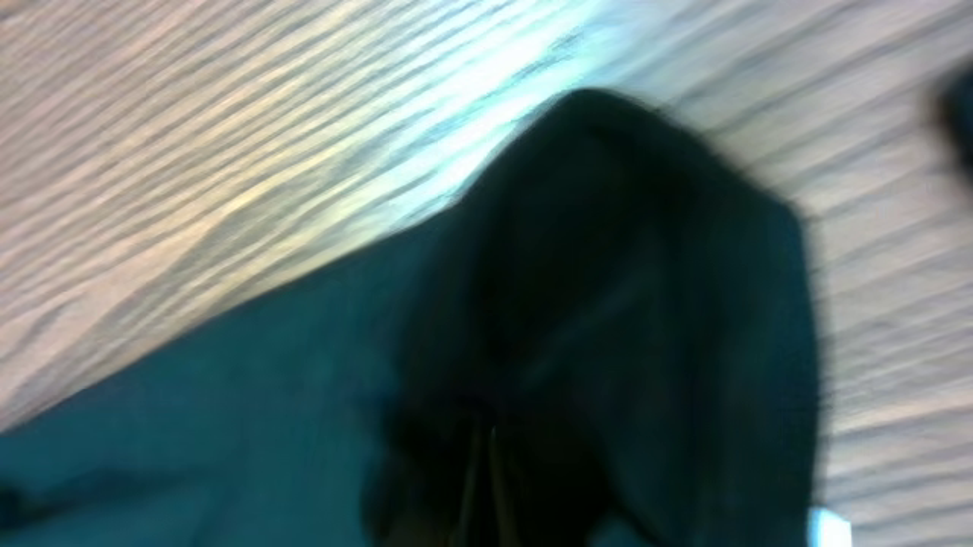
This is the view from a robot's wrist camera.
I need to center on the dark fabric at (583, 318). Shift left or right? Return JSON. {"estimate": "right"}
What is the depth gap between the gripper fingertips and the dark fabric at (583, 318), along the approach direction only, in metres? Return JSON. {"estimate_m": 0.046}
